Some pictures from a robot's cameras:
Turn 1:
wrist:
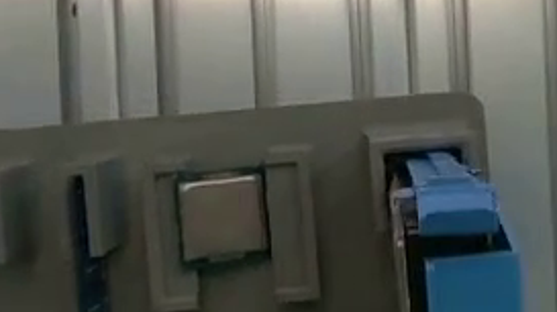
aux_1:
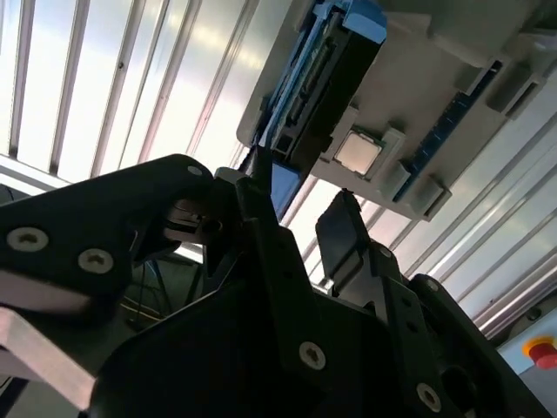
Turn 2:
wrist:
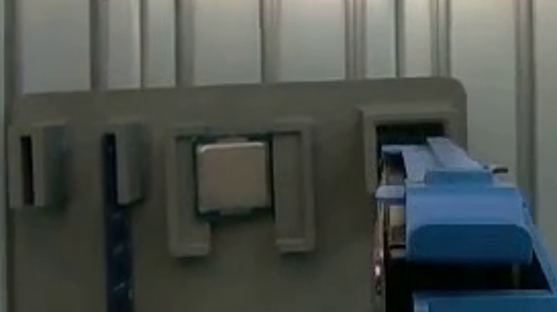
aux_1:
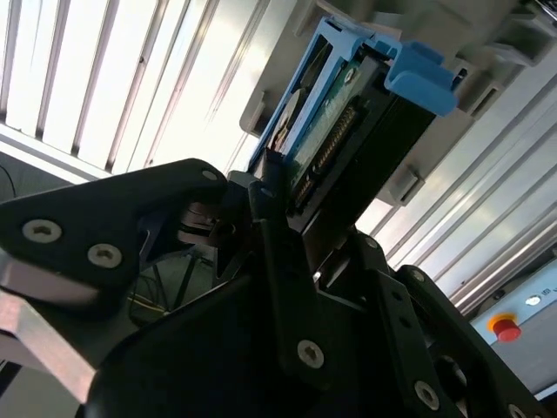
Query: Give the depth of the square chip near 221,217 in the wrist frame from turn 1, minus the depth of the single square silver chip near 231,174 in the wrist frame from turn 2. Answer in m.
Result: -0.048
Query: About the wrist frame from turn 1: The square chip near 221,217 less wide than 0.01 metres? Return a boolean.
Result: false
